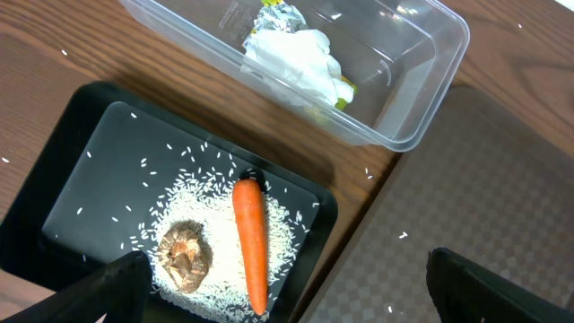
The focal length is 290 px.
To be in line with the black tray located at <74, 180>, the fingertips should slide 21.8 centimetres to the left.
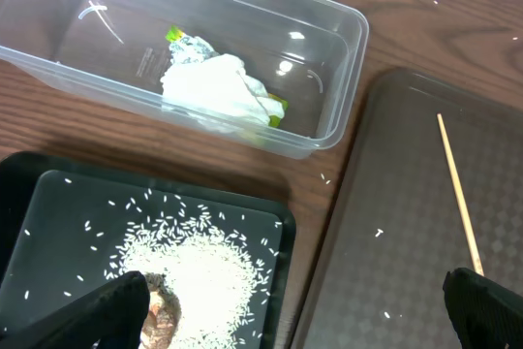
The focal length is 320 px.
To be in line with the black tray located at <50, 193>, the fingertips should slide 24.6 centimetres to the left.
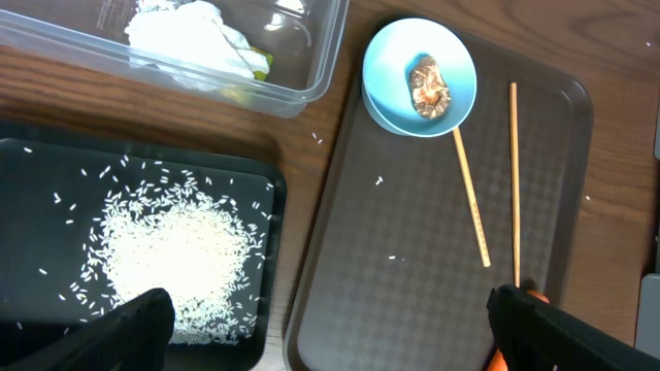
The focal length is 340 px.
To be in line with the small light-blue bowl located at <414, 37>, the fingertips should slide 8.8 centimetres to the right.
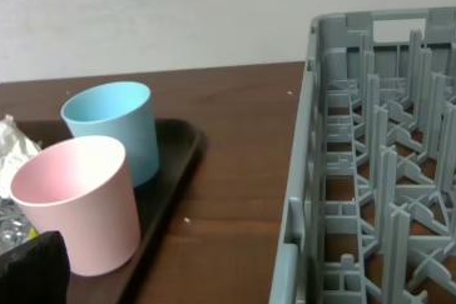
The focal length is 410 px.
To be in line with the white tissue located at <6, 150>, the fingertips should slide 26.9 centimetres to the left.
